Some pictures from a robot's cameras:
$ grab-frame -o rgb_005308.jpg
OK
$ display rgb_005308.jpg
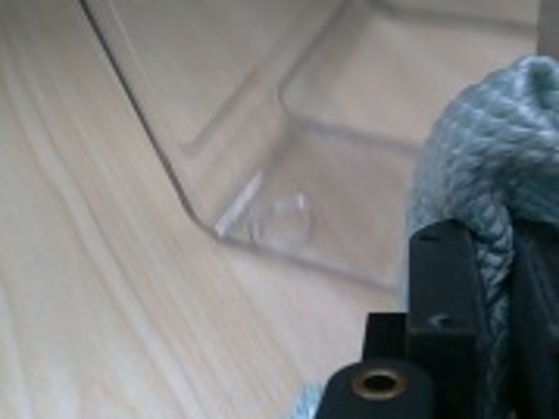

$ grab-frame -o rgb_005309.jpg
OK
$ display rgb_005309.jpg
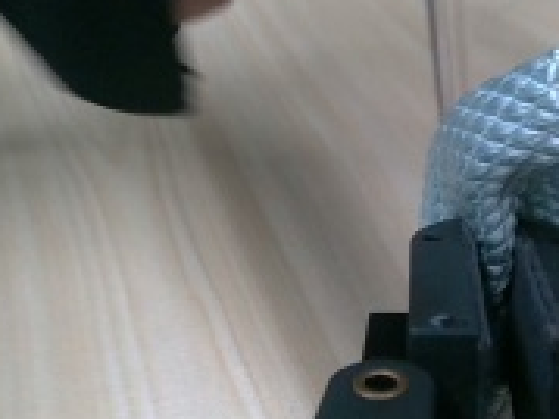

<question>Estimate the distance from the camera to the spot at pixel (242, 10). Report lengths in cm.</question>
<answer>31.8 cm.</answer>
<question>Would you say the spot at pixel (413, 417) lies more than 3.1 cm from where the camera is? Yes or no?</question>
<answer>Yes.</answer>
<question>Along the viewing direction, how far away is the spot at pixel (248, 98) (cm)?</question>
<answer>26.7 cm.</answer>
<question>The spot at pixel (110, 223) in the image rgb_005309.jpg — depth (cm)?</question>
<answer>23.5 cm.</answer>
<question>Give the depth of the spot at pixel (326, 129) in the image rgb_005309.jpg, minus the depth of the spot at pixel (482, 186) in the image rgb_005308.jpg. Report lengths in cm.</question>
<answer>14.6 cm.</answer>
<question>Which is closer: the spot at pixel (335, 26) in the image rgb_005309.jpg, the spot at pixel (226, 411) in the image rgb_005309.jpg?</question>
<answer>The spot at pixel (226, 411) in the image rgb_005309.jpg.</answer>
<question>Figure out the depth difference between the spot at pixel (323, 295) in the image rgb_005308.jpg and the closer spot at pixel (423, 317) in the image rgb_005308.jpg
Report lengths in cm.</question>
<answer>7.6 cm.</answer>
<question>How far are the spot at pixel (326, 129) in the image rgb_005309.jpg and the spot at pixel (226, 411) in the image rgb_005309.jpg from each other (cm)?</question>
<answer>10.7 cm.</answer>
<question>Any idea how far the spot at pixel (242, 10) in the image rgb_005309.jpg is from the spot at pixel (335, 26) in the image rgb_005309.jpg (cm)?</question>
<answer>5.2 cm.</answer>
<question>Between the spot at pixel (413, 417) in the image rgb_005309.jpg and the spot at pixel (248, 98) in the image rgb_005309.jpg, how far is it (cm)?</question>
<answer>21.5 cm.</answer>
